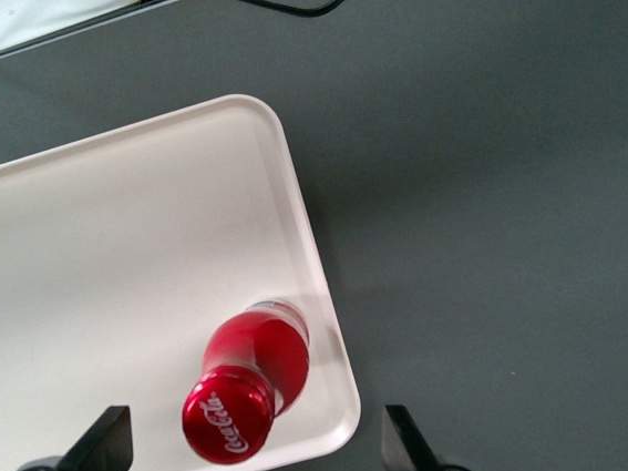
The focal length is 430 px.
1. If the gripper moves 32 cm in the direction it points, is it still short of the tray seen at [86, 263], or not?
Nope
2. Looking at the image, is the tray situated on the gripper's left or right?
left
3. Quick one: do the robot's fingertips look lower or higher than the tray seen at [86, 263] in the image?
Lower
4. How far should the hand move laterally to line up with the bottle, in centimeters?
0.6 to the left
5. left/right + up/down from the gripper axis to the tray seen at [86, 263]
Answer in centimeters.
13.4 to the left, 3.5 up
